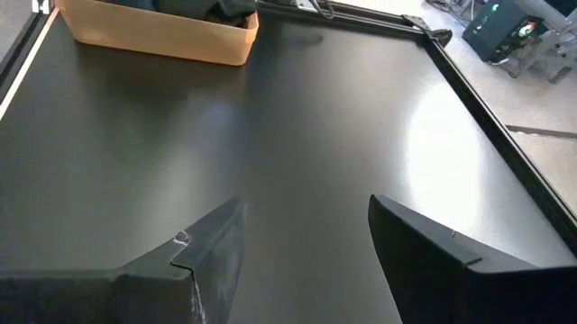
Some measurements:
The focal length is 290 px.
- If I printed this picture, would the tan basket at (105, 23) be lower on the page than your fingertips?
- no
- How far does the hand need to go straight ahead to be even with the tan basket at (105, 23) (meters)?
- 0.313 meters
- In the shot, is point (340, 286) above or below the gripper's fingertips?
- below
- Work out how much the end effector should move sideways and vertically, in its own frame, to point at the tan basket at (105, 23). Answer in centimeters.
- left by 24.3 centimeters / up by 8.7 centimeters
